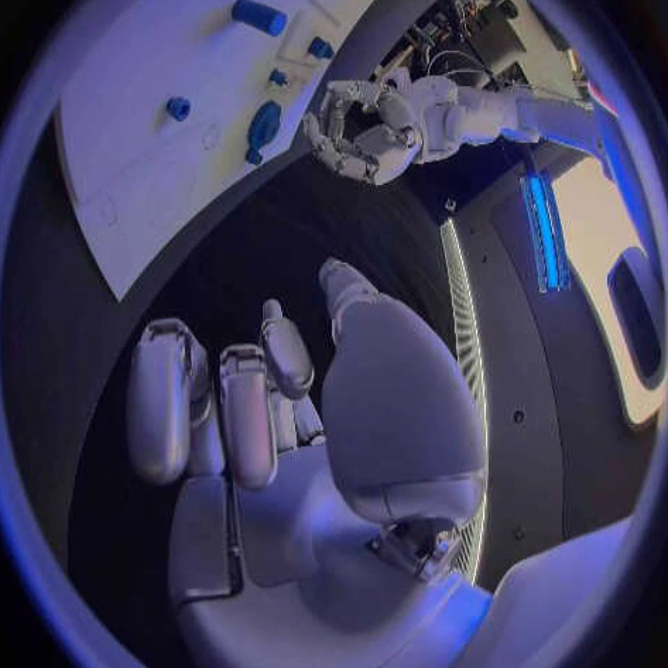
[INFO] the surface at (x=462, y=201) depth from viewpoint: 2.1 metres
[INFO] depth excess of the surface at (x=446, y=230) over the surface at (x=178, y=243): 2.1 metres
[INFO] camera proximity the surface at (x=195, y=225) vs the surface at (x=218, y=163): The surface at (x=218, y=163)
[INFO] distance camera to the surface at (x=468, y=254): 1.9 metres
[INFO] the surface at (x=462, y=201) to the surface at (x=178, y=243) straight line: 3.2 metres
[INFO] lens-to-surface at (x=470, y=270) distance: 1.8 metres
